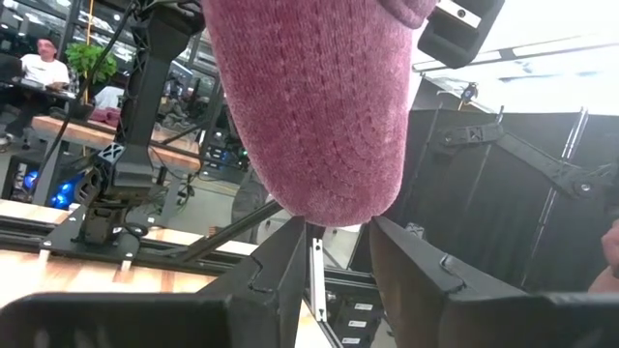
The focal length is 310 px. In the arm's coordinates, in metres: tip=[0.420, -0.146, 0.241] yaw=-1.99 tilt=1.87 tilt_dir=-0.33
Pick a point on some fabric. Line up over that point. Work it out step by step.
Fabric: pixel (312, 54)
Where the gripper would land: (340, 231)
Offset right in the image ≈ -0.024 m
Offset up in the image ≈ -0.022 m (as if seen from straight overhead; perspective puts the point's pixel above the landing spot)
Image right, in the arm's axes = (cos(yaw), sin(yaw)) = (cos(-1.99), sin(-1.99)) = (-0.407, -0.913)
Image up, in the arm's axes = (-sin(yaw), cos(yaw)) = (0.913, -0.407)
Move = offset right × image right + offset up × image up = -0.024 × (-0.407, -0.913) + (-0.022) × (0.913, -0.407) = (-0.010, 0.031) m
New position = tip + move = (0.420, -0.146) + (-0.010, 0.031) = (0.410, -0.115) m
Distance to move = √((-0.010)² + 0.031²) = 0.033 m
Lined up before the move (within 0.02 m)? 0.033 ≥ 0.02, so no
